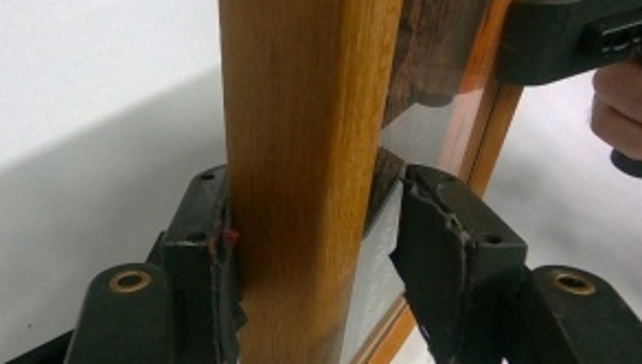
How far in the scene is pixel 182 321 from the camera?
0.074 m

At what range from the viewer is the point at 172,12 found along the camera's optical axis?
0.269 meters

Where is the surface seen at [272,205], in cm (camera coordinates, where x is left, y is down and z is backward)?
(0.8, 0.4, -7.4)

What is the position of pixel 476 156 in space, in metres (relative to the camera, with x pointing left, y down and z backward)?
(-0.053, -0.009, -0.170)

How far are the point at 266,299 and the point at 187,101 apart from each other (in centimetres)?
16.7

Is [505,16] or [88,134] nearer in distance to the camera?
[505,16]

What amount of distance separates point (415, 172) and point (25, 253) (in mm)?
138

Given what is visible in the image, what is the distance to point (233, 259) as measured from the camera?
8.5 centimetres

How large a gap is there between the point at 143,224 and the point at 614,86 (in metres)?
0.196

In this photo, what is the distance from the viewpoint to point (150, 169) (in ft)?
0.652

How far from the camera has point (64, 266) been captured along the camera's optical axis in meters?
0.160

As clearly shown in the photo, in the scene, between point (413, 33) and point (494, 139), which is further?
point (494, 139)

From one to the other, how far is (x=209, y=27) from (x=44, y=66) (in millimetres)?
98

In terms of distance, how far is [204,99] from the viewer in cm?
23.7

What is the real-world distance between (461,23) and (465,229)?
0.041 m

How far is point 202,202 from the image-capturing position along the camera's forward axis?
8.5 centimetres

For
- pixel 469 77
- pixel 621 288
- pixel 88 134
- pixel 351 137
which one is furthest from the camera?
pixel 621 288

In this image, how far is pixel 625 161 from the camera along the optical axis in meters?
0.226

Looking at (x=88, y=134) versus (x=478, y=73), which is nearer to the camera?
(x=478, y=73)

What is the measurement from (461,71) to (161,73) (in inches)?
6.91

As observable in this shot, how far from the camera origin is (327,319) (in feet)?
0.272

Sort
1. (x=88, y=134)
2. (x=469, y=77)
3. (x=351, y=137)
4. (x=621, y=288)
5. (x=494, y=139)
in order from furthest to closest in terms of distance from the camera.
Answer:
(x=621, y=288) → (x=88, y=134) → (x=494, y=139) → (x=469, y=77) → (x=351, y=137)

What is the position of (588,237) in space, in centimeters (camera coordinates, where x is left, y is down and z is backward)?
(-15.8, 3.3, -29.7)
